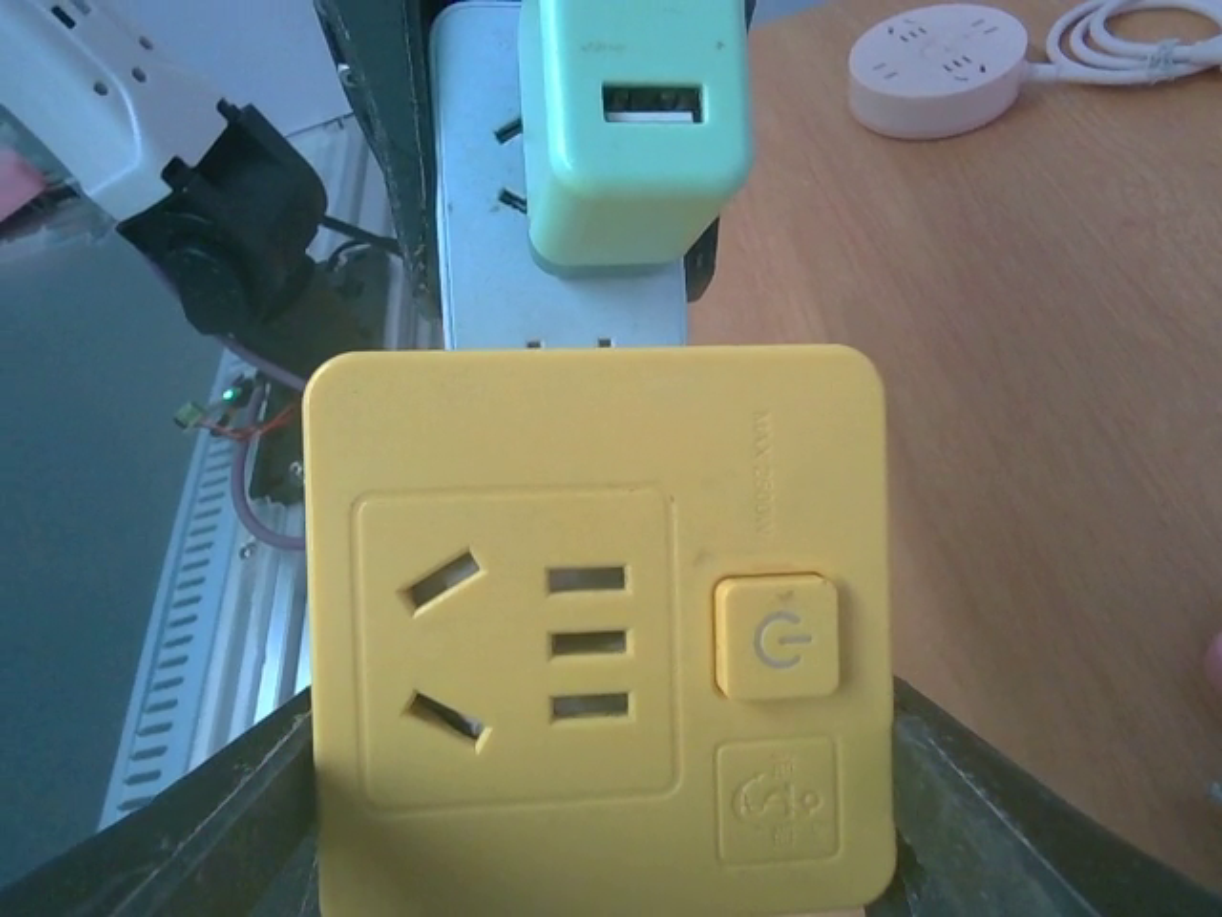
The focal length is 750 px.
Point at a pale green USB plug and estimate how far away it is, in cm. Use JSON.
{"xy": [634, 85], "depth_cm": 8.9}
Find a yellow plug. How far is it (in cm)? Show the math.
Position in the image: (600, 629)
Edge pixels: (311, 640), (889, 627)
Size in pixels = √((889 − 311)² + (640 − 627)²) = 578 px
Actual size ≈ 5.8 cm
Depth = focal length × actual size ÷ size in pixels = 750 × 5.8 ÷ 578 = 7.5 cm
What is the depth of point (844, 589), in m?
0.077
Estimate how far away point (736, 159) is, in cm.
9.0
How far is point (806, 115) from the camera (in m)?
0.495
